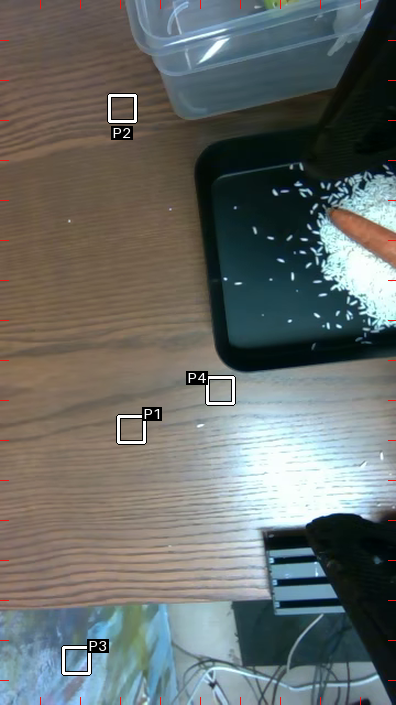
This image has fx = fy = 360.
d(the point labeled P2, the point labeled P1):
302 mm
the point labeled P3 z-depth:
654 mm
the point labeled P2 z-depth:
333 mm
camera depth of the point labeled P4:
332 mm
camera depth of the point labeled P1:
342 mm
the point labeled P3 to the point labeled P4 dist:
674 mm
